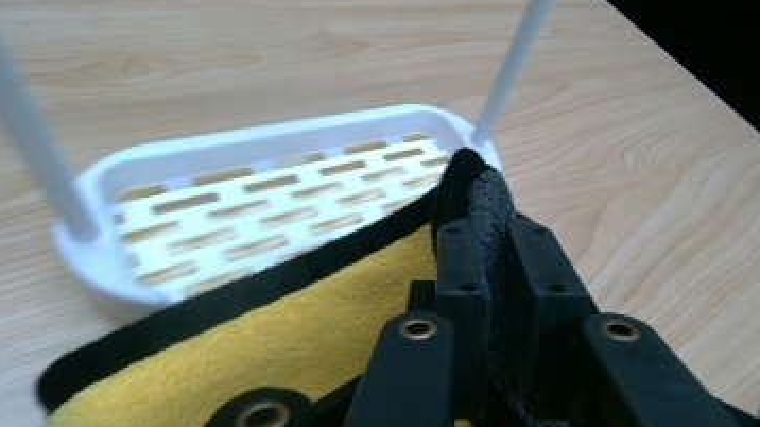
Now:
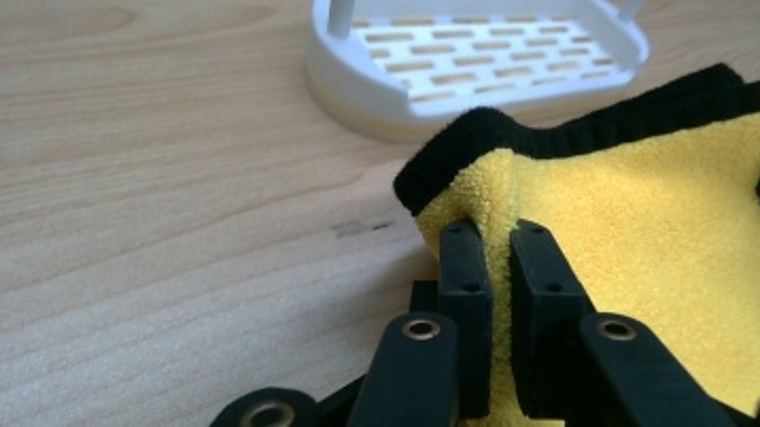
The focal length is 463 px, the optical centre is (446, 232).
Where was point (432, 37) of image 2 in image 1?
[242, 193]
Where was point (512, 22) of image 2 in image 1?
[354, 153]
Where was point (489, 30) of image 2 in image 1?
[319, 171]
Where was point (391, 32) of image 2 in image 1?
[189, 197]
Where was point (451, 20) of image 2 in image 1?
[273, 165]
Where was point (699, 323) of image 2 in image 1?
out of view
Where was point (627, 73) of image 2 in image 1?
hidden
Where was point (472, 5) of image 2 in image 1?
[298, 145]
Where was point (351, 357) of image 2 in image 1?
out of view
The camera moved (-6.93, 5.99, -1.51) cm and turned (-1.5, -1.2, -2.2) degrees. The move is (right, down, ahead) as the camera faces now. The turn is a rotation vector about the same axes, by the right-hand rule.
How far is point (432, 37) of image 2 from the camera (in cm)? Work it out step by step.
Match in image 1: (242, 193)
Lens distortion: small
With the camera's turn undone = (242, 193) rotated by (1.5, 1.2, 2.2) degrees = (255, 174)
Parallax in x = 255 − 432 = -177 px
Pixels from centre = 255 − 446 = -191 px
Depth = (focal length × move right − pixels from centre × move ahead) ÷ parallax = (463 × (-6.93) − (-191) × (-1.51)) ÷ (-177) = (-3208.59 − 288.41) ÷ (-177) = -3497 ÷ (-177) = 19.8 cm
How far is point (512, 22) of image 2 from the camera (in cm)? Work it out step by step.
Match in image 1: (354, 153)
Lens distortion: small
With the camera's turn undone = (354, 153) rotated by (1.5, 1.2, 2.2) degrees = (367, 138)
Parallax in x = 367 − 512 = -145 px
Pixels from centre = 367 − 446 = -79 px
Depth = (focal length × move right − pixels from centre × move ahead) ÷ parallax = (463 × (-6.93) − (-79) × (-1.51)) ÷ (-145) = (-3208.59 − 119.29) ÷ (-145) = -3327.88 ÷ (-145) = 23.0 cm
